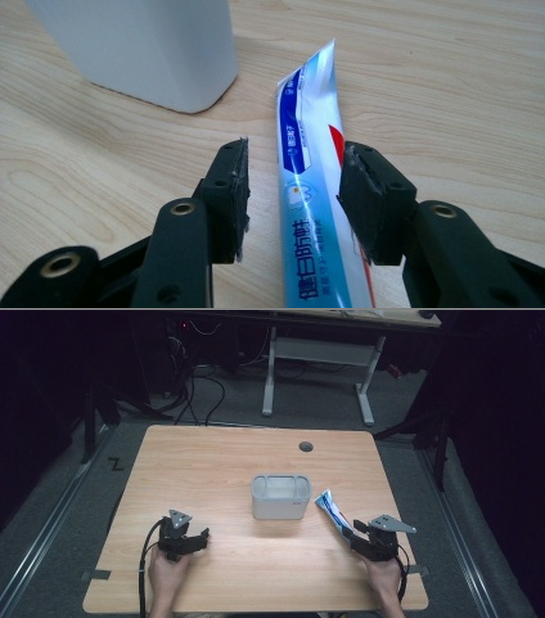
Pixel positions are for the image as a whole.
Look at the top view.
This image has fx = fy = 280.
Question: Which of these two is further from the camera: the container seen at 148,52, the tube seen at 307,193?
Answer: the container

Question: Depth reading at pixel 334,91? Round it. Say it as you would aloud.
Answer: eight inches

Question: What's the range from the camera to pixel 381,17? Round it. Say it as you would aloud.
Answer: twelve inches

Question: distance camera pixel 459,42
Round it. Say it as you would aloud.
Answer: ten inches

Question: Compare pixel 525,130 with pixel 506,246: which one is closer to the camera?
Answer: pixel 506,246

